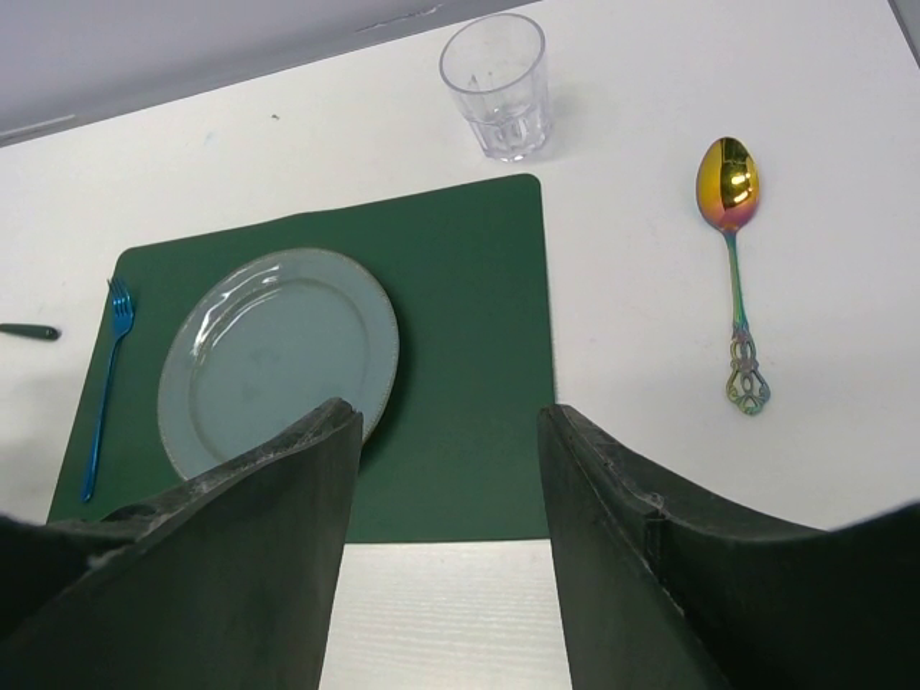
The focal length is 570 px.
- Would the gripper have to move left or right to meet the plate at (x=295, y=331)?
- left
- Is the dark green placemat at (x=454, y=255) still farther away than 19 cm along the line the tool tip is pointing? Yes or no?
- yes
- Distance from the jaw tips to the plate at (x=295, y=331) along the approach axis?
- 0.235 m
